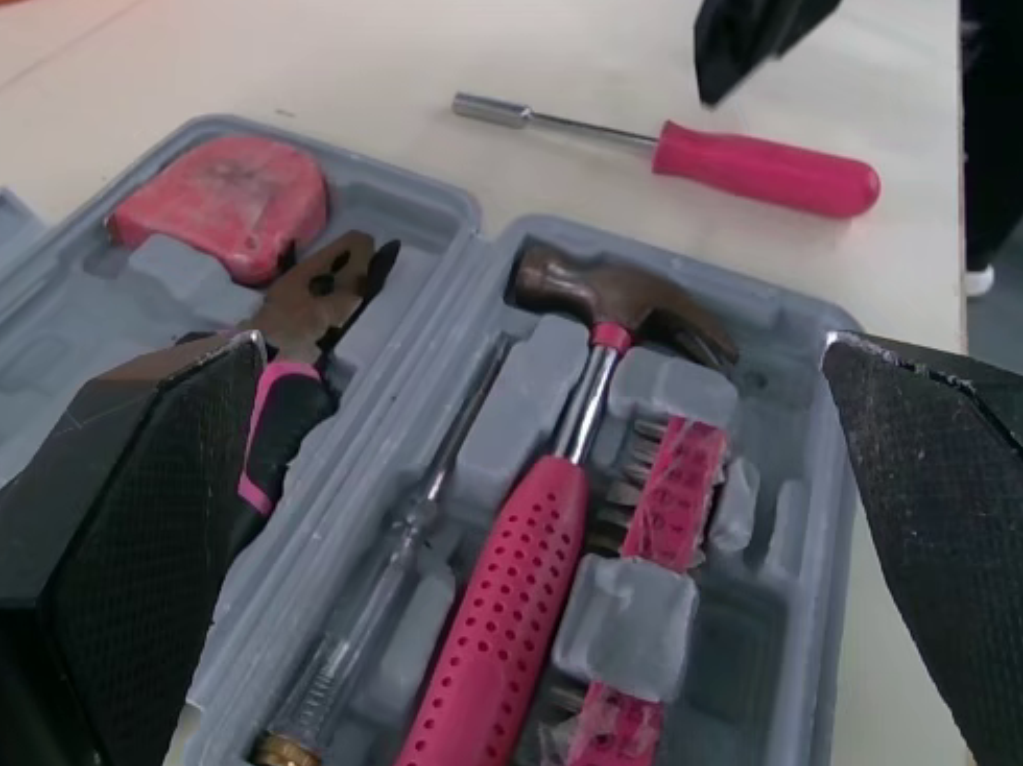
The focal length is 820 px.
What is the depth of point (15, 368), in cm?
23.5
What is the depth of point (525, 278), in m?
0.269
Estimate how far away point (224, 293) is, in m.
0.257
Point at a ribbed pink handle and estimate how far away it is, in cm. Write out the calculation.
Position in the image: (483, 681)
Edges: (455, 619), (546, 657)
Size in pixels = √((546 − 455)² + (657 − 619)²) = 99 px
Actual size ≈ 2.2 cm
Depth = focal length × actual size ÷ size in pixels = 820 × 2.2 ÷ 99 = 18.2 cm
